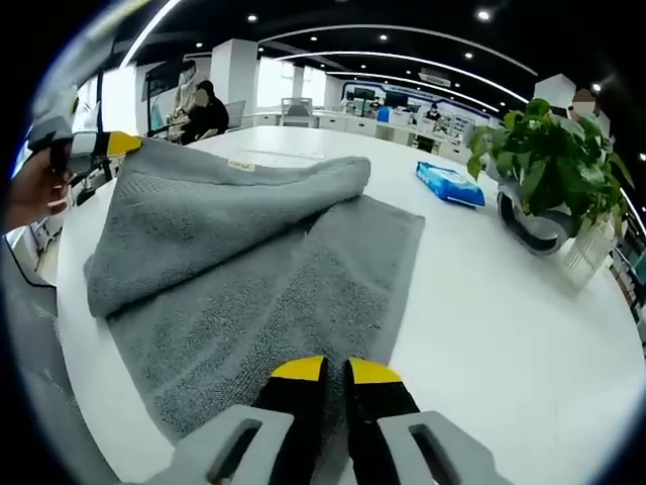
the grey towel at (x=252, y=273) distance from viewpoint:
158 millimetres.
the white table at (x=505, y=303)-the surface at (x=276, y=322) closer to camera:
The surface at (x=276, y=322).
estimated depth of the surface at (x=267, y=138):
661 millimetres.
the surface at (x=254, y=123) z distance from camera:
2726 millimetres.
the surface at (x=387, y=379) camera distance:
82 millimetres.
